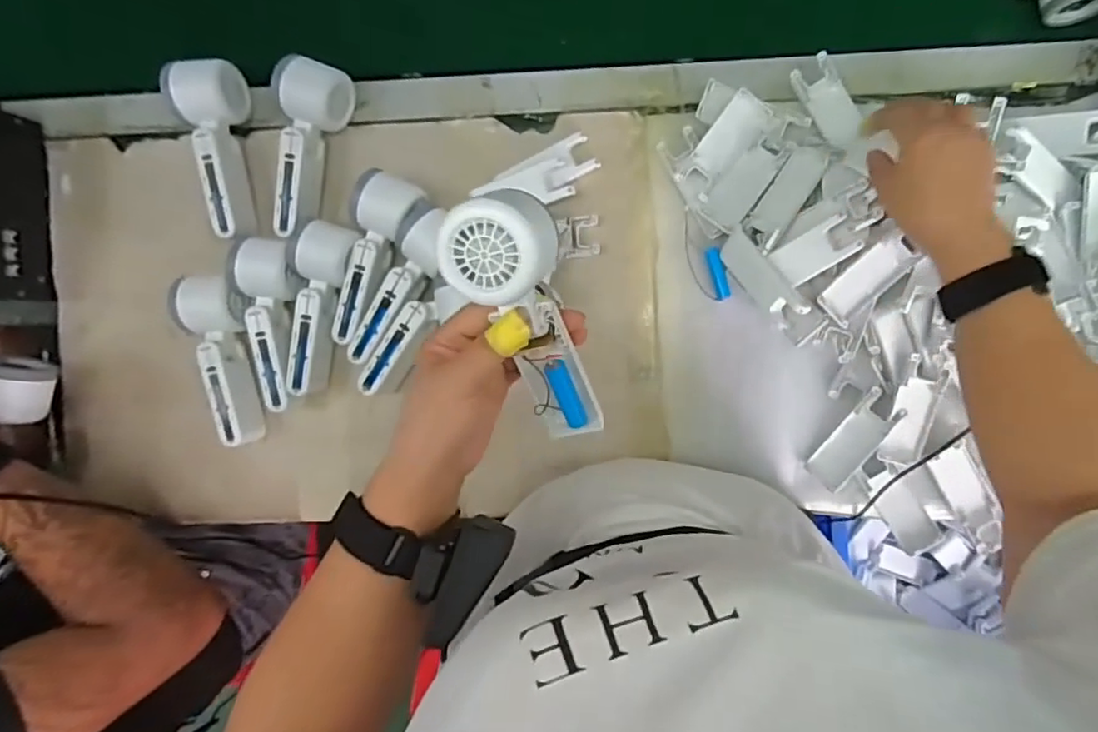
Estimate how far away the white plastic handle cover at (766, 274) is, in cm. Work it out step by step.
Endpoints: (732, 231), (806, 312)
Real span ≈ 10.4 cm
Span in pixels = √((806 - 732)² + (312 - 231)²) = 110 px
Focal length ≈ 600 px
Distance from the camera = focal length × real span / span in pixels = 600 × 10.4 / 110 = 56.7 cm
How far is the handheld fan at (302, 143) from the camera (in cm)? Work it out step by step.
Endpoints: (290, 55), (292, 236)
Real span ≈ 17.7 cm
Span in pixels = √((292 - 290)² + (236 - 55)²) = 181 px
Distance from the camera = focal length × real span / span in pixels = 600 × 17.7 / 181 = 58.7 cm
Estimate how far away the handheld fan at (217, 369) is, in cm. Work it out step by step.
Endpoints: (192, 276), (255, 442)
Real span ≈ 17.5 cm
Span in pixels = √((255 - 192)² + (442 - 276)²) = 178 px
Distance from the camera = focal length × real span / span in pixels = 600 × 17.5 / 178 = 59.0 cm
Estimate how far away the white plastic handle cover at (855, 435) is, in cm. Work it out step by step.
Endpoints: (880, 394), (809, 473)
Real span ≈ 10.4 cm
Span in pixels = √((880 - 809)² + (473 - 394)²) = 106 px
Distance from the camera = focal length × real span / span in pixels = 600 × 10.4 / 106 = 58.9 cm
